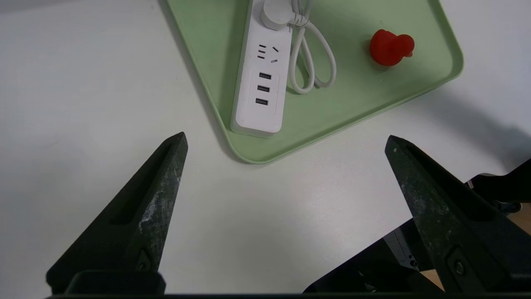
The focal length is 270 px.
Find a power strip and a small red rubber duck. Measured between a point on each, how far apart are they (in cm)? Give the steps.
Power strip: at (264, 60), depth ~ 27.5 cm
Small red rubber duck: at (391, 47), depth ~ 33.4 cm
Difference across the image ~ 16.5 cm
Depth difference = 33.4 - 27.5 = 5.9 cm
Distance = sqrt(difference across the image**2 + depth difference**2) = sqrt(16.5**2 + 5.9**2) = 17.5 cm
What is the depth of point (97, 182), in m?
0.25
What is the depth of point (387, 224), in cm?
33.1
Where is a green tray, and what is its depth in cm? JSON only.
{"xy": [373, 87], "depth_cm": 34.9}
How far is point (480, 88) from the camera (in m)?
0.41
